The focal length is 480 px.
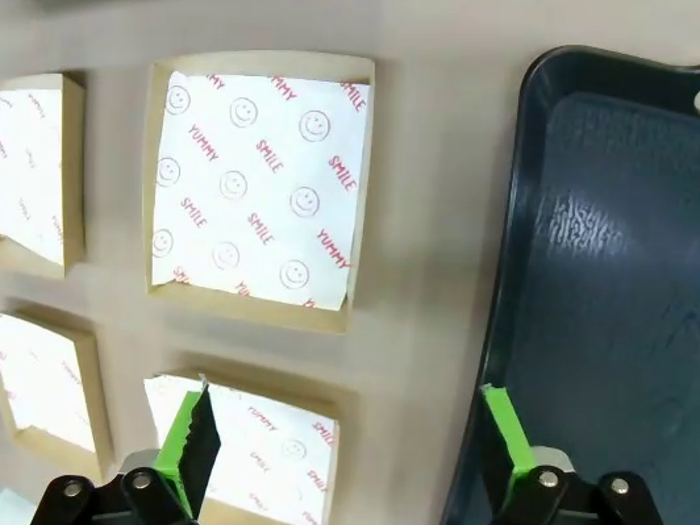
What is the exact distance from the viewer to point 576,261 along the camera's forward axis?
24.0 centimetres

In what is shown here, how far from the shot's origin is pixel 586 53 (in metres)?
0.194

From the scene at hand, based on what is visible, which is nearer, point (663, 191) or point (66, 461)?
point (663, 191)

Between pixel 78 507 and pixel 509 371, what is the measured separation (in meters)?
0.237

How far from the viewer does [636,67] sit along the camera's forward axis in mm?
192

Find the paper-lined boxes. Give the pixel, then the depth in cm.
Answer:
[262,184], 27.4 cm

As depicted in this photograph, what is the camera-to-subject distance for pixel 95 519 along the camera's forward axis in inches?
3.21

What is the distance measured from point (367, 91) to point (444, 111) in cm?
4.2

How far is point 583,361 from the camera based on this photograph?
25.1cm

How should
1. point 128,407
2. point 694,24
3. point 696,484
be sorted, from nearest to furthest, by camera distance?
point 694,24
point 696,484
point 128,407

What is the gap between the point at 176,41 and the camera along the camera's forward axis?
0.263 meters

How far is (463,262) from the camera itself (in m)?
0.259

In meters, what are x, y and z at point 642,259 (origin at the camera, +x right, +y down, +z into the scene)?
(0.162, -0.002, 0.230)

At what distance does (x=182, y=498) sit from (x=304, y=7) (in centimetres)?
24.6

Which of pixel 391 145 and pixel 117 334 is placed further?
pixel 117 334

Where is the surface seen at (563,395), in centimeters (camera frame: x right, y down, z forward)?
(12.8, 7.9, 25.8)

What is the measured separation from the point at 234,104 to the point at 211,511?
30.7cm

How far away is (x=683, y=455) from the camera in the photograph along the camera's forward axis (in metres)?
0.247
